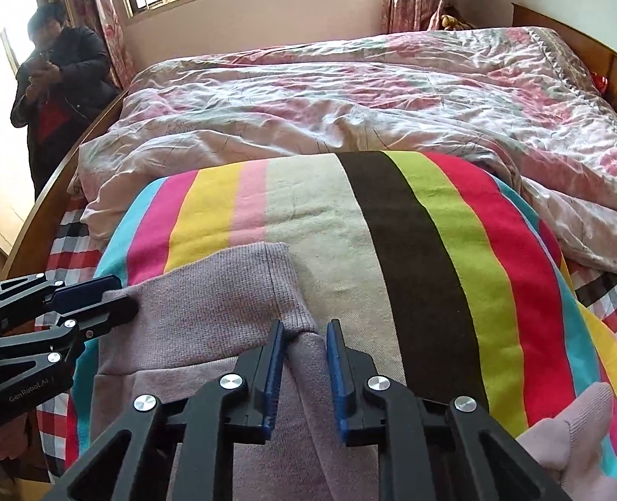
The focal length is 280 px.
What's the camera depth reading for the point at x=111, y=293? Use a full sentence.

The image puts the point at x=111, y=293 at a depth of 14.8 cm.

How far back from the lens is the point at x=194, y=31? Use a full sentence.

In this image, the depth of the point at x=194, y=31 is roughly 120.7 cm.

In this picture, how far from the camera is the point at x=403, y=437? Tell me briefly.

The depth of the point at x=403, y=437 is 5.3 cm.

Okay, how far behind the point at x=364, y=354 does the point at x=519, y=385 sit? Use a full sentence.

The additional distance from the camera to the point at x=519, y=385, beyond the point at x=364, y=354, is 2.1 cm.

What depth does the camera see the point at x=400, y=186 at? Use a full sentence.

Looking through the camera, the point at x=400, y=186 is about 19.6 cm away.

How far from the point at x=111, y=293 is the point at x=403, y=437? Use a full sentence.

The point at x=403, y=437 and the point at x=111, y=293 are 17.8 cm apart.

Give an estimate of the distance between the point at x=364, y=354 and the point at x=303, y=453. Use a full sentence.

The actual distance between the point at x=364, y=354 and the point at x=303, y=453 is close to 5.3 cm.

